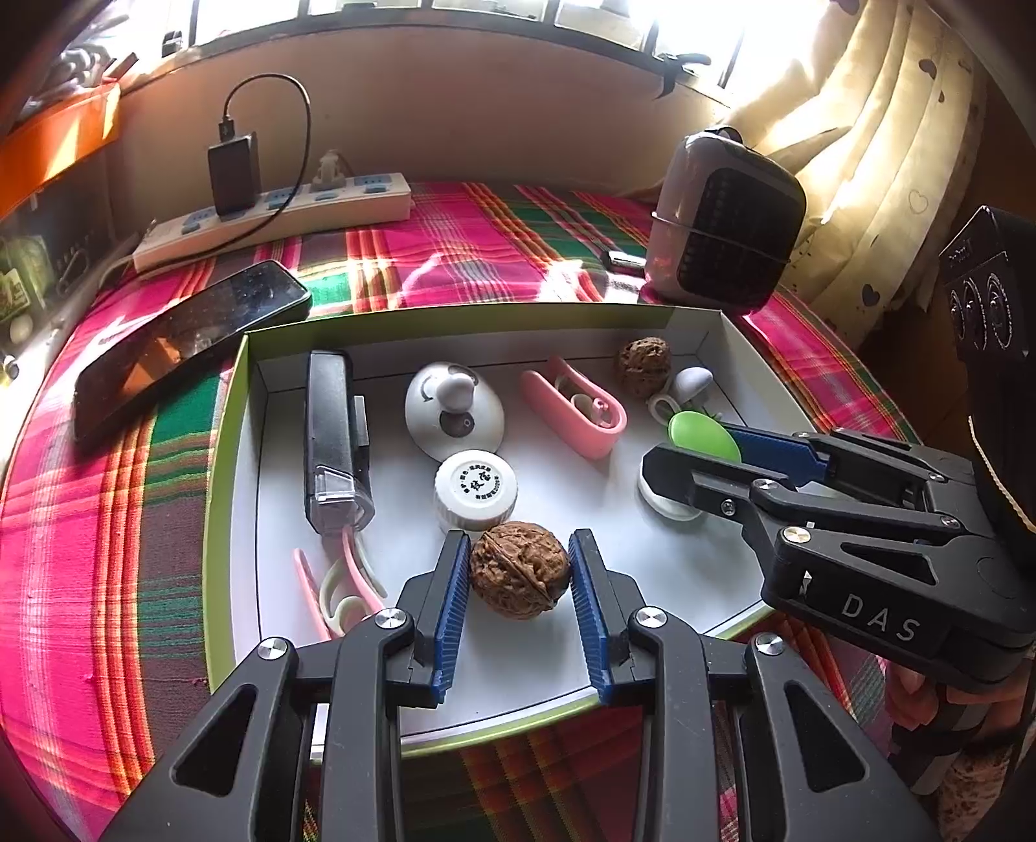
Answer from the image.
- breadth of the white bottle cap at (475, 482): 1.0 inches
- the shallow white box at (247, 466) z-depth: 4.6 inches
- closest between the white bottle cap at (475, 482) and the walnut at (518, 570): the walnut
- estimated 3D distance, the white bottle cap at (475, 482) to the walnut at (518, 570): 1.3 inches
